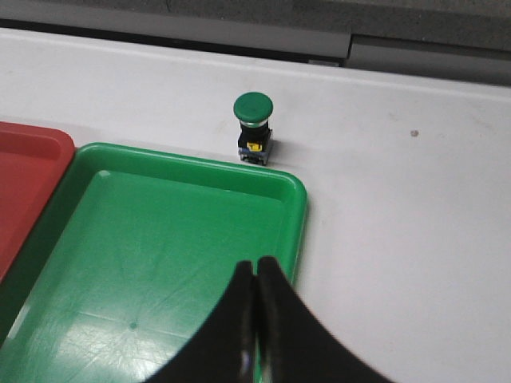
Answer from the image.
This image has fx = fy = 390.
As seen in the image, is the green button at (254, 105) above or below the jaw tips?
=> In the image, the green button at (254, 105) is above the jaw tips.
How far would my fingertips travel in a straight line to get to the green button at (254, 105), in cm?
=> Distance is 27.7 cm.
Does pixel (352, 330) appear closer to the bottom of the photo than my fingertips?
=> Yes.
